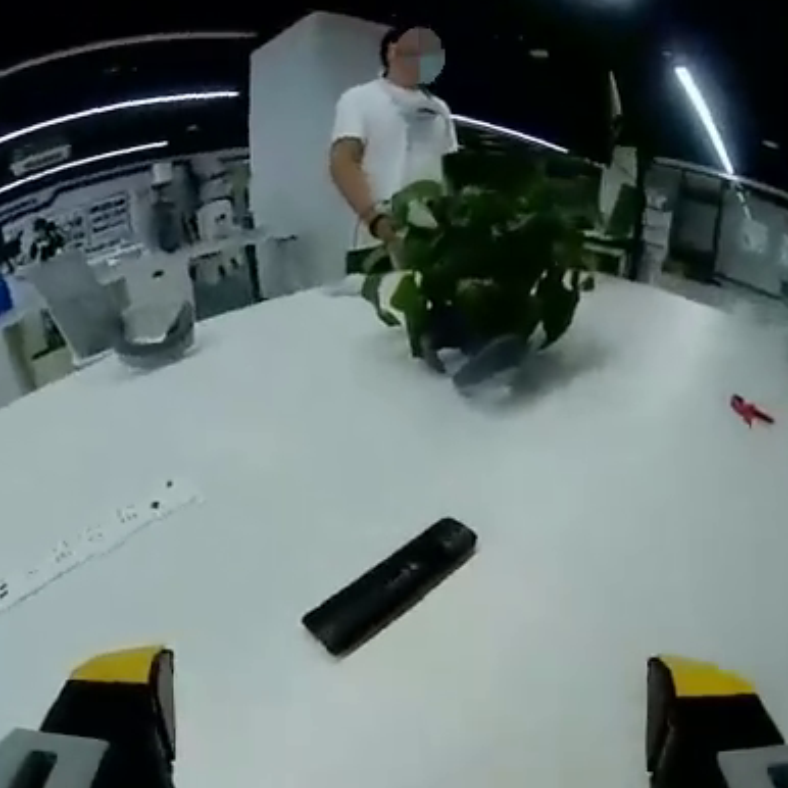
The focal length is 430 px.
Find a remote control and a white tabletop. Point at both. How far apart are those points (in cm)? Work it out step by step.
Remote control: pixel (392, 584), depth: about 30.6 cm
White tabletop: pixel (556, 531), depth: about 36.4 cm
Gap in the image plane: about 14.4 cm
Depth gap = 36.4 - 30.6 = 5.8 cm
Total distance = sqrt(gap in the image plane^2 + depth gap^2) = sqrt(14.4^2 + 5.8^2) = 15.5 cm
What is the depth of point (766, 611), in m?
0.262
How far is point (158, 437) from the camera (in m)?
0.490
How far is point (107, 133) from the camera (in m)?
2.917
